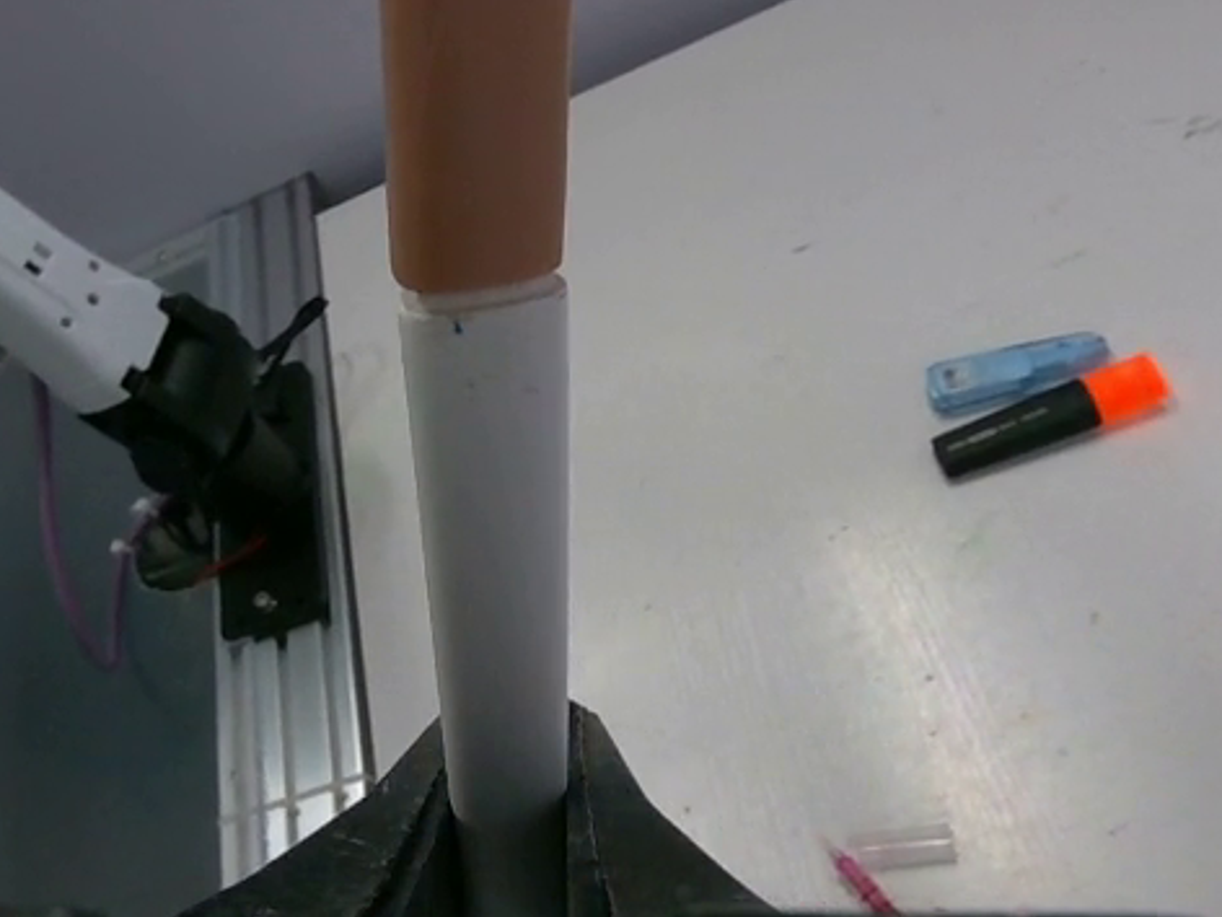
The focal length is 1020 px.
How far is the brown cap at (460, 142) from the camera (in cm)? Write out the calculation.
True size ≈ 1.3 cm
Opposite edges: (389, 142), (565, 142)
Size in pixels = 565 − 389 = 176 px
Distance from the camera = focal length × true size ÷ size in pixels = 1020 × 1.3 ÷ 176 = 7.5 cm
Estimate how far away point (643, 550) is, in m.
0.548
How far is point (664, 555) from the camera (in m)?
0.542
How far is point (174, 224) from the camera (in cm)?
80.4
